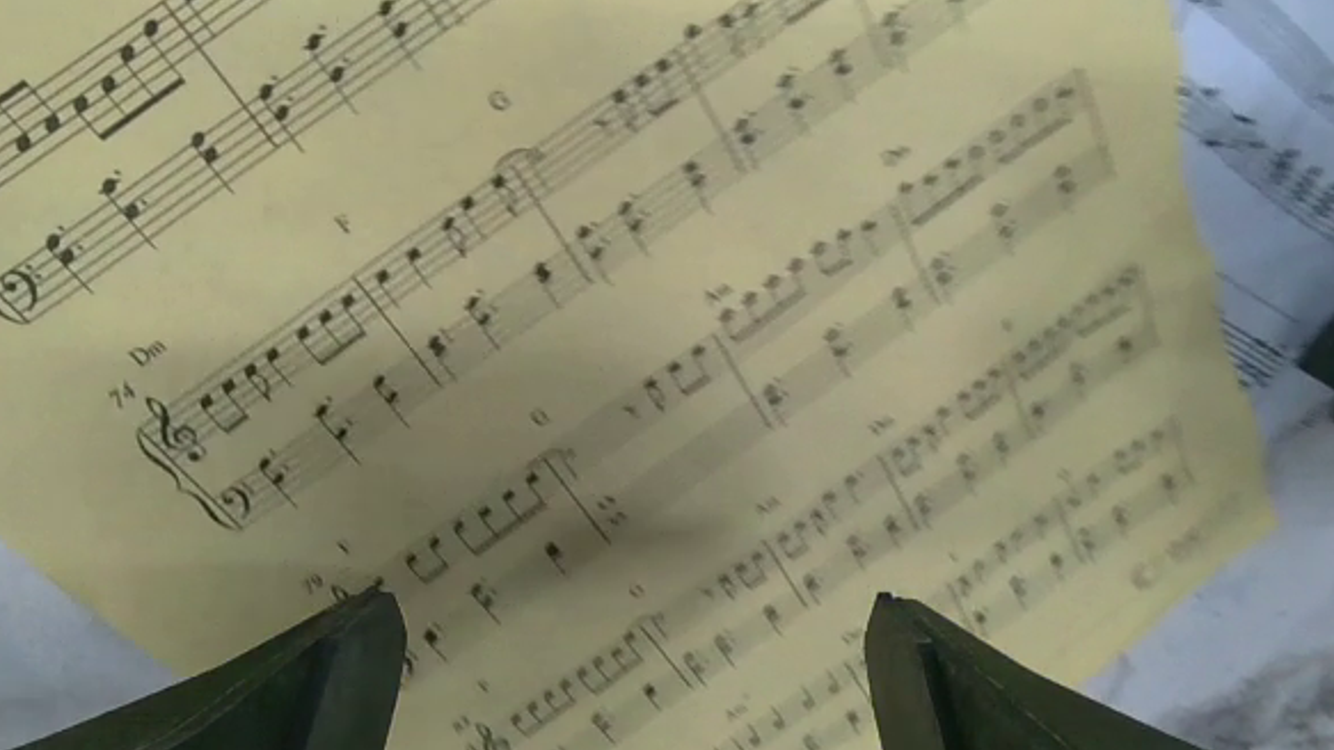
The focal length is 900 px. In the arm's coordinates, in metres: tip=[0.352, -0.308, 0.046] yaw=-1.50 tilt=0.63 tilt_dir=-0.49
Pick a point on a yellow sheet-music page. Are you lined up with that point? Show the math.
Yellow sheet-music page: at (632, 305)
Going straight down, the gripper lands at: (591, 562)
Gap right in the image ~ 0.008 m
Gap up in the image ~ 0.048 m
Image right, in the arm's axes = (cos(yaw), sin(yaw)) = (cos(-1.50), sin(-1.50)) = (0.071, -0.997)
Image up, in the arm's axes = (-sin(yaw), cos(yaw)) = (0.997, 0.071)
Move = gap right * image right + gap up * image up = 0.008 * (0.071, -0.997) + 0.048 * (0.997, 0.071) = (0.048, -0.005) m
Goal = tip + move = (0.352, -0.308) + (0.048, -0.005) = (0.400, -0.313) m
Distance to move = sqrt(0.048**2 + (-0.005)**2) = 0.048 m
Lined up (within 0.02 m)? 0.048 >= 0.02, so no
